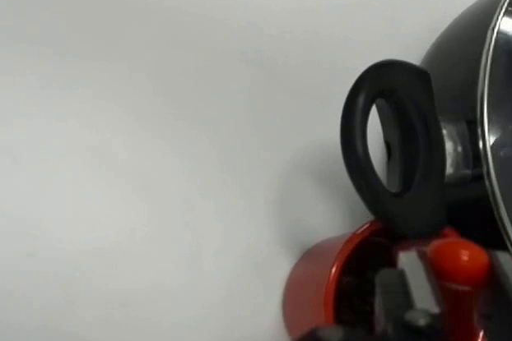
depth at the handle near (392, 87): 26.5 centimetres.
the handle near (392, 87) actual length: 7.6 centimetres.
